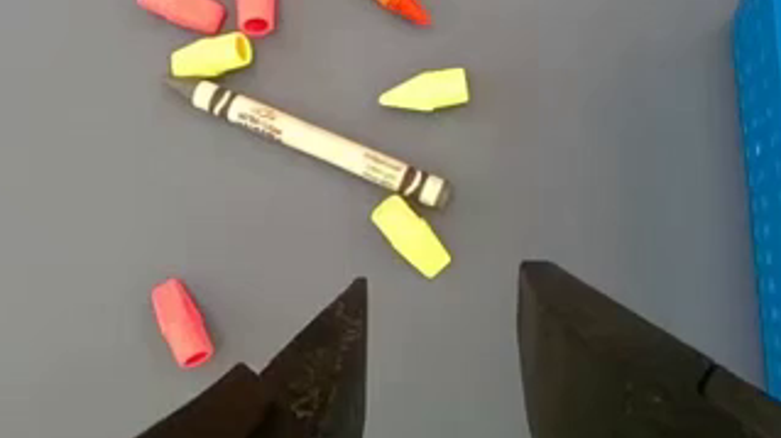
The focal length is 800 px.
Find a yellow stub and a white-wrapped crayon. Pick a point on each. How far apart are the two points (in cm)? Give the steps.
Yellow stub: at (410, 233), depth: about 22.1 cm
White-wrapped crayon: at (307, 140), depth: about 22.8 cm
Offset in the image plane: about 3.9 cm
Depth offset = 22.8 - 22.1 = 0.7 cm
Total distance = sqrt(offset in the image plane^2 + depth offset^2) = sqrt(3.9^2 + 0.7^2) = 4.0 cm
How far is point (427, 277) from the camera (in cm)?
22.4
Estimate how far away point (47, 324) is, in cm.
23.4
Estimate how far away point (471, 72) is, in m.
0.23
